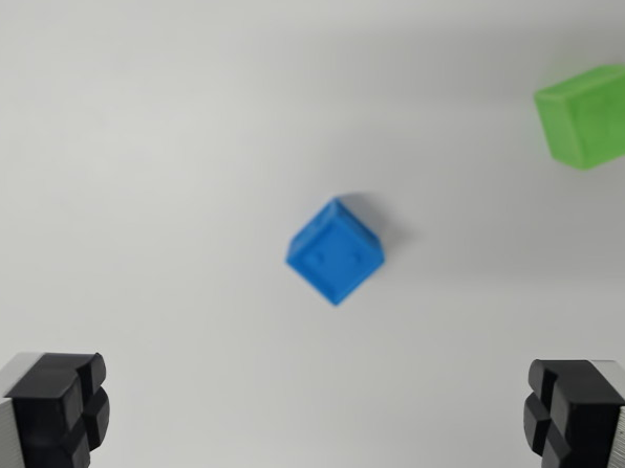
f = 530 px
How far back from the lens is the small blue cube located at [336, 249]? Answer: Depth: 387 millimetres.
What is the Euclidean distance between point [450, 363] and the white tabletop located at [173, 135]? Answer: Around 302 millimetres, point to point.
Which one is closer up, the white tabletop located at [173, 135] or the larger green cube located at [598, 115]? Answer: The larger green cube is closer to the camera.
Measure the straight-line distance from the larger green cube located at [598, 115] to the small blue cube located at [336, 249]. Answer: roughly 198 millimetres
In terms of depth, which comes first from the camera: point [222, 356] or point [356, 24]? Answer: Point [356, 24] is nearer the lens.
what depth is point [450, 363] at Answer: The depth is 464 millimetres.
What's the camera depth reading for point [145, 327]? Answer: Roughly 470 millimetres.
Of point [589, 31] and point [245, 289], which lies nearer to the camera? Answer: Point [589, 31], by the look of it.
